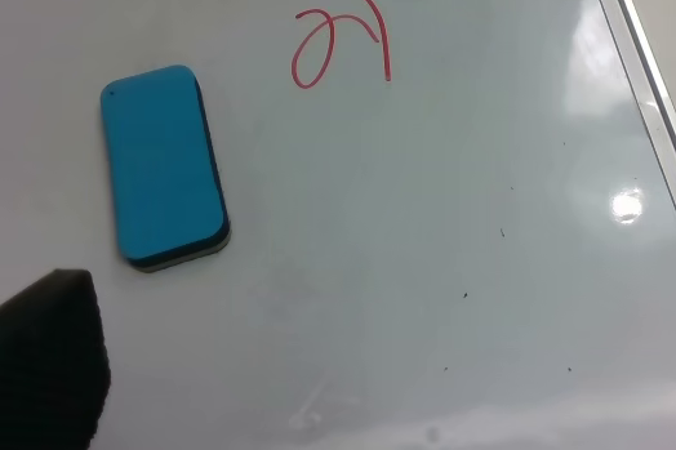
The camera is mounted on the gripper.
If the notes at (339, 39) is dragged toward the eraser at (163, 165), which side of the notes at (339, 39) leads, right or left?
left
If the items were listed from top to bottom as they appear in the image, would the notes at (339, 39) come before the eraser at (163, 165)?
yes
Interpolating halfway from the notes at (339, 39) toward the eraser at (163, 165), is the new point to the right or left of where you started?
left
